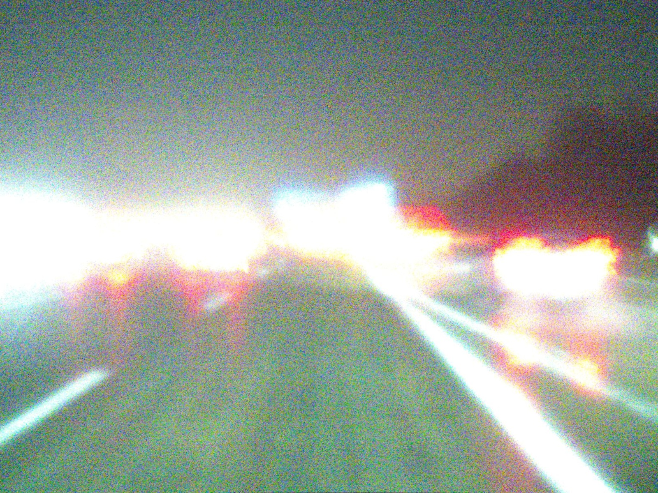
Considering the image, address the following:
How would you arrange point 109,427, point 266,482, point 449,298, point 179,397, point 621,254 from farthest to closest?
point 449,298 → point 621,254 → point 179,397 → point 109,427 → point 266,482

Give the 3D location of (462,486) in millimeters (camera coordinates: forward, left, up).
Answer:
(7980, -760, -1354)

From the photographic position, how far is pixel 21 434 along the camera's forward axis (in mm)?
10304

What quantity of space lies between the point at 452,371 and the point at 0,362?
4848 millimetres

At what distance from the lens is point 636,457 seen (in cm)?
913

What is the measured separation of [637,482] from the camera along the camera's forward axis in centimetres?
794

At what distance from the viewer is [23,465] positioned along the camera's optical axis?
8840 millimetres

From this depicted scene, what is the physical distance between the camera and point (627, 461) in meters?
8.76

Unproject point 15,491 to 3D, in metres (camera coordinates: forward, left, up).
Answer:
(7.88, 1.75, -1.36)

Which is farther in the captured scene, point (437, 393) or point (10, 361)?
point (10, 361)

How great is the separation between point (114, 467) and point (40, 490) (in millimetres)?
755

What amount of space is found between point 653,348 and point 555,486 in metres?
8.95

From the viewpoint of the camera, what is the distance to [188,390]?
12.3 metres

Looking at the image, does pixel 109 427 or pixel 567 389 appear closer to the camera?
pixel 109 427

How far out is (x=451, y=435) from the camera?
9.94 metres

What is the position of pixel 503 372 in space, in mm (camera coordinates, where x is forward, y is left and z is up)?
(13639, -1687, -1214)

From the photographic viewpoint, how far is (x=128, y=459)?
29.1 ft

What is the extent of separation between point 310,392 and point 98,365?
2561mm

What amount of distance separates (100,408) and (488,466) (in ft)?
13.1

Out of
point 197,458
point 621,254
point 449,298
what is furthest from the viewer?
point 449,298

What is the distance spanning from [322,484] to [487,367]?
22.2 feet

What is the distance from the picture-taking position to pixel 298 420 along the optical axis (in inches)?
417

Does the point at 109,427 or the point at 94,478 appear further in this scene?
the point at 109,427
